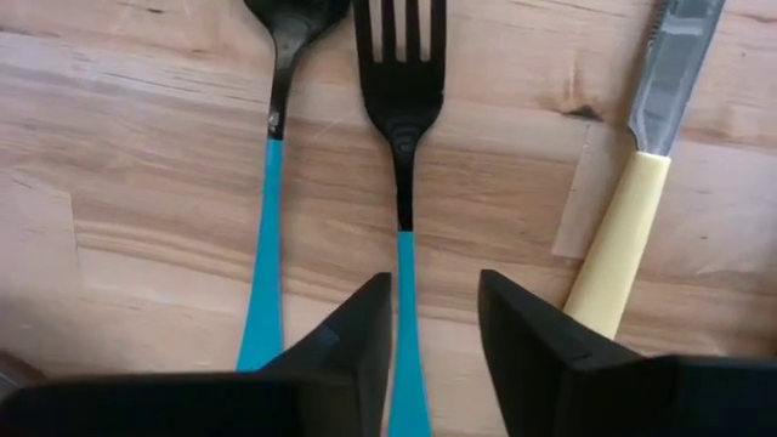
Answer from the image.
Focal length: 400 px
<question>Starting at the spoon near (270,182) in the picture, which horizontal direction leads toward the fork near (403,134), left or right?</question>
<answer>right</answer>
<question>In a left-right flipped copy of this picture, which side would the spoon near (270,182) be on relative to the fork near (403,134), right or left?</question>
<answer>right</answer>
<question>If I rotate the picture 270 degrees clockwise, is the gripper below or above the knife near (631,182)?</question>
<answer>below</answer>
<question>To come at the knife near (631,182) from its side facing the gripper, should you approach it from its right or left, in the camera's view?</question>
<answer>left</answer>
